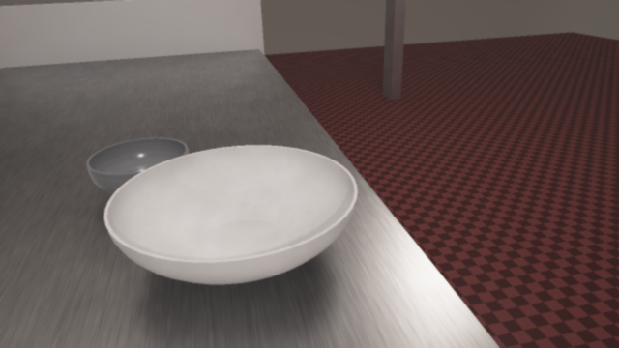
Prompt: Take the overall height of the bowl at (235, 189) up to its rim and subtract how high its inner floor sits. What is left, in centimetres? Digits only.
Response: 4.5

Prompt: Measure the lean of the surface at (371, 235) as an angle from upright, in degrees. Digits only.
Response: 90

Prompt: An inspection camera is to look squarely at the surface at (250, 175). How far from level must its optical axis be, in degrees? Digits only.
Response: 45

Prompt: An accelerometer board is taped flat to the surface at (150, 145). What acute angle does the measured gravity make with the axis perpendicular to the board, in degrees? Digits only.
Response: 84

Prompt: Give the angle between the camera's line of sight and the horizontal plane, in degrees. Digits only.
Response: 25

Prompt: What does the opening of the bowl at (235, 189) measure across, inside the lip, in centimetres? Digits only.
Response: 16.6

